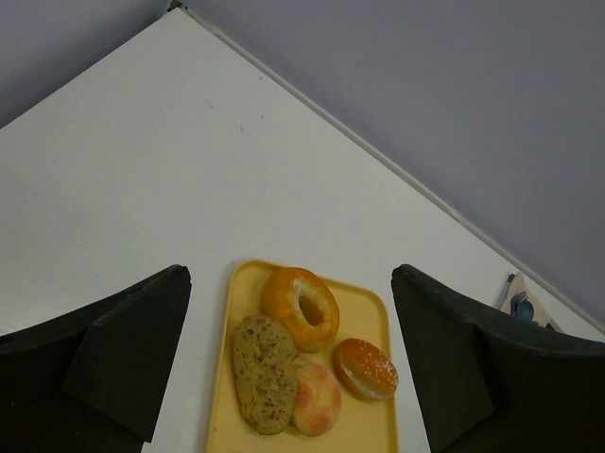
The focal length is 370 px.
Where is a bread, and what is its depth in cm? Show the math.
Location: (266, 351)
Edges: (265, 316), (265, 434)
Apparent size = 434 − 316 = 118 px
Real size ≈ 10.6 cm
Depth = focal length × real size ÷ apparent size = 370 × 10.6 ÷ 118 = 33.2 cm
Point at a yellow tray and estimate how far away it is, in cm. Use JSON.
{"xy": [366, 427], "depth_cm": 41.2}
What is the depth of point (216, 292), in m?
0.39
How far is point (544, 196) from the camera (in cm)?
64.6
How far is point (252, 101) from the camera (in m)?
0.55
